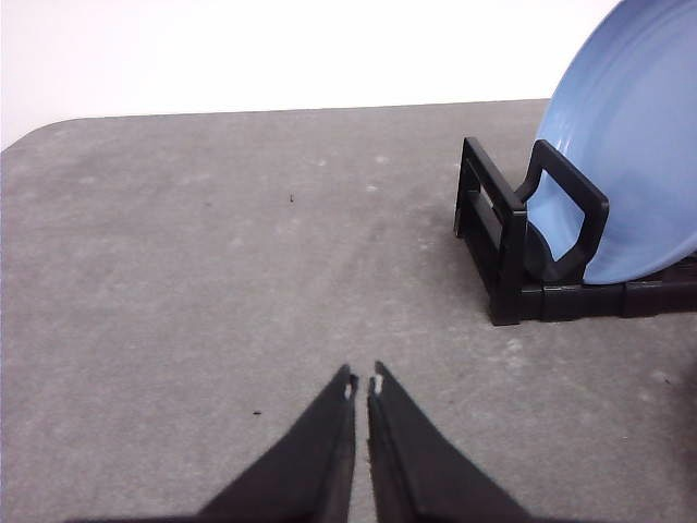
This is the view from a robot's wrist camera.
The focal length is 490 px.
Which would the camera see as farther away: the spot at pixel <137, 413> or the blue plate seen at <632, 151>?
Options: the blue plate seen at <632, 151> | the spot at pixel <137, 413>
the blue plate seen at <632, 151>
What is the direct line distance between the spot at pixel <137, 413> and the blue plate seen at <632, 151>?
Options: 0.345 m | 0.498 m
0.345 m
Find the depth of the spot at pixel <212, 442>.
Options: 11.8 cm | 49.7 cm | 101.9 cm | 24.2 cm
24.2 cm
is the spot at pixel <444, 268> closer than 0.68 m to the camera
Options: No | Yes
Yes
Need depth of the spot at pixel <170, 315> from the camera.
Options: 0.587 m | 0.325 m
0.325 m
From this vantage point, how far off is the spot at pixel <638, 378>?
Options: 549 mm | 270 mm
270 mm
